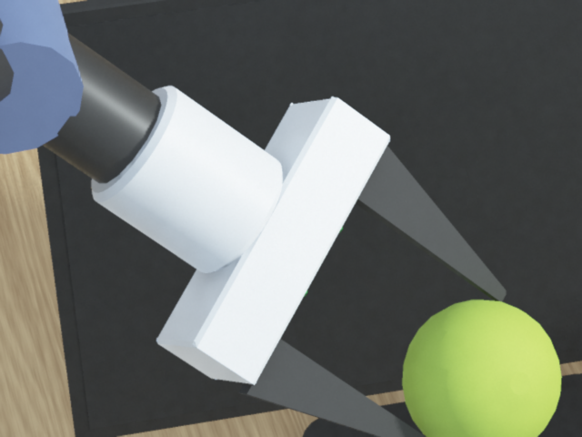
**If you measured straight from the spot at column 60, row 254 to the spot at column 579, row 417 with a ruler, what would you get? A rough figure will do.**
43cm.

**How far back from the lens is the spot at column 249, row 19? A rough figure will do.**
103cm.

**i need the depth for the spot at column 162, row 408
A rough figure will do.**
122cm.

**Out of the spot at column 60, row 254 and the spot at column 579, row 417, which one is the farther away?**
The spot at column 579, row 417.

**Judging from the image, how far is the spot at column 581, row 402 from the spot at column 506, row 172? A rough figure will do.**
30cm.

